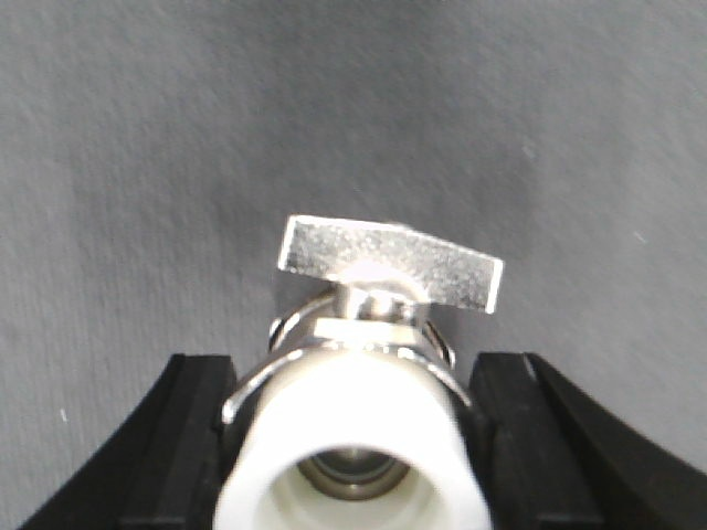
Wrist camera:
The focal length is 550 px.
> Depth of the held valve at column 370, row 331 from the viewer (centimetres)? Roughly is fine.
11 centimetres.
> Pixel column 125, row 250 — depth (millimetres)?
187 millimetres.
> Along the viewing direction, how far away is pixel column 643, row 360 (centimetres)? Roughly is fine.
20 centimetres.
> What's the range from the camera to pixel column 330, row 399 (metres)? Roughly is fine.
0.09 metres.
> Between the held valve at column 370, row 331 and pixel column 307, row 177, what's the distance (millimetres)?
88 millimetres.
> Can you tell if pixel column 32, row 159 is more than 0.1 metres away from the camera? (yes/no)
Yes.
